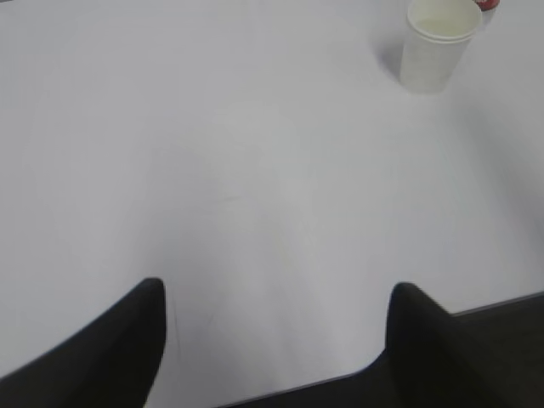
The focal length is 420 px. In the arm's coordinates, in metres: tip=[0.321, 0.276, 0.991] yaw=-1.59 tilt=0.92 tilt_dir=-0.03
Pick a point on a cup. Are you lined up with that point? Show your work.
Cup: pixel (443, 25)
Going straight down, the gripper lands at: (272, 398)
Gap right in the image ≈ 0.162 m
Gap up in the image ≈ 0.321 m
Image right, in the arm's axes = (cos(yaw), sin(yaw)) = (cos(-1.59), sin(-1.59)) = (-0.019, -1.000)
Image up, in the arm's axes = (-sin(yaw), cos(yaw)) = (1.000, -0.019)
Move = gap right × image right + gap up × image up = 0.162 × (-0.019, -1.000) + 0.321 × (1.000, -0.019) = (0.318, -0.168) m
Target = tip + move = (0.321, 0.276) + (0.318, -0.168) = (0.639, 0.108) m
Length of the move = √(0.318² + (-0.168)²) = 0.360 m
Lined up (within 0.02 m)? 0.360 ≥ 0.02, so no
